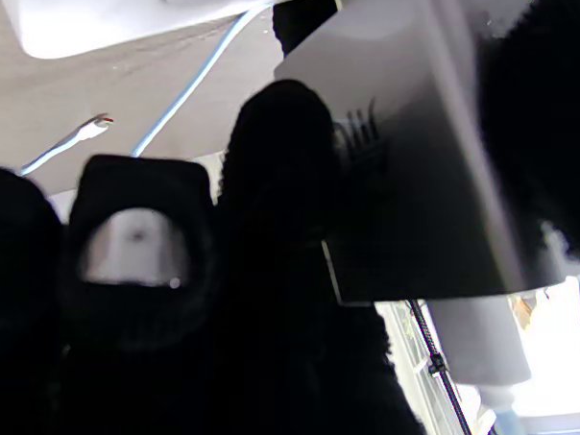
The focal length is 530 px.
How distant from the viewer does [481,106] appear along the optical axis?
3.51 inches

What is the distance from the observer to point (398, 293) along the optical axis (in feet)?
0.343

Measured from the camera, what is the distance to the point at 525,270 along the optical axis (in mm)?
87

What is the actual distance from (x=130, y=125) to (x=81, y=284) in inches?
11.69

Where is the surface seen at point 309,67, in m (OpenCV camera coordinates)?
(0.004, -0.034, 0.119)

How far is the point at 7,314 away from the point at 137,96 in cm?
22.1

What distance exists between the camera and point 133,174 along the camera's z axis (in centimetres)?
7.8

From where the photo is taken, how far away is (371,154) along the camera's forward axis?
0.351ft

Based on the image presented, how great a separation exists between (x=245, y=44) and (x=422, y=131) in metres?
0.195

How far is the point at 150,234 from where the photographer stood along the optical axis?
7.4 cm

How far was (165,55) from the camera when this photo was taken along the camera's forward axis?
22.8 cm

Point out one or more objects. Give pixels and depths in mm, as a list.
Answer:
- charger block [413, 129]: 96 mm

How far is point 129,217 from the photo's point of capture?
0.074m

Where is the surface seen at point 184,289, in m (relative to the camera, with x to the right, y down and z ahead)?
(-0.015, 0.010, 0.073)

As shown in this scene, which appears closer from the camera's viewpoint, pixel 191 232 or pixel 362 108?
pixel 191 232

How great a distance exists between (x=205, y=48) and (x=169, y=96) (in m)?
0.079
